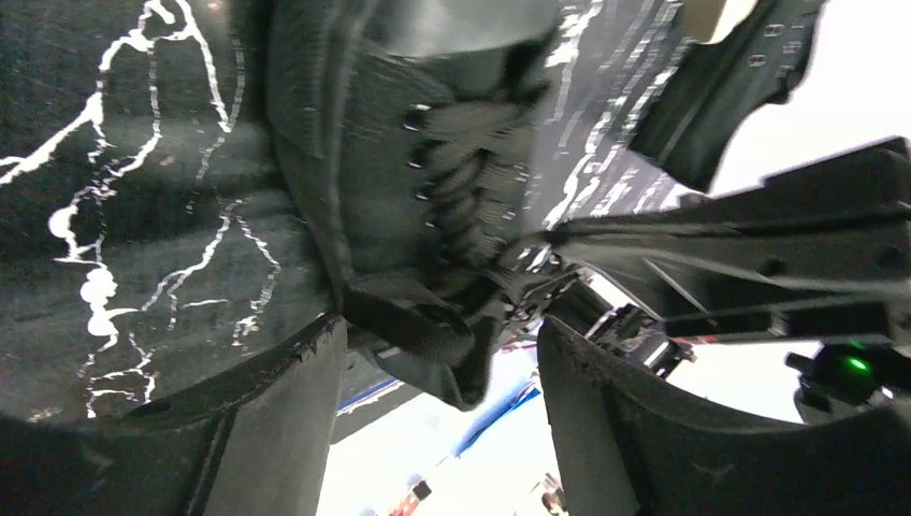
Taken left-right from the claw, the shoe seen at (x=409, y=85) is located 0.007 m left.
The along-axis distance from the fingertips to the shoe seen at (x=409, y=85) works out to 0.028 m.
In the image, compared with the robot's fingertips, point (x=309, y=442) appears lower.
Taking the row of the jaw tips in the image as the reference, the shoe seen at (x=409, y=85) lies above it.
